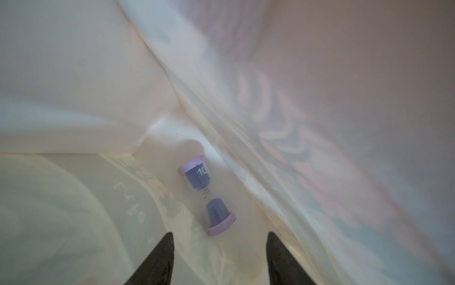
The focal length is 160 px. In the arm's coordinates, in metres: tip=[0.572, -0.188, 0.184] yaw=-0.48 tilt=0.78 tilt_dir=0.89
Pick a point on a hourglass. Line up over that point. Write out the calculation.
Hourglass: pixel (206, 195)
Where the gripper would land: (201, 214)
Offset right in the picture ~ 0.006 m
Offset up in the picture ~ 0.027 m
Picture right, in the arm's axes = (cos(yaw), sin(yaw)) = (cos(-0.48), sin(-0.48)) = (0.887, -0.462)
Picture up, in the arm's axes = (-sin(yaw), cos(yaw)) = (0.462, 0.887)
Move = offset right * picture right + offset up * picture up = 0.006 * (0.887, -0.462) + 0.027 * (0.462, 0.887) = (0.018, 0.021) m
New position = tip + move = (0.572, -0.188) + (0.018, 0.021) = (0.590, -0.167) m
Distance to move = sqrt(0.018**2 + 0.021**2) = 0.028 m
Lined up before moving (within 0.02 m)? 0.028 >= 0.02, so no
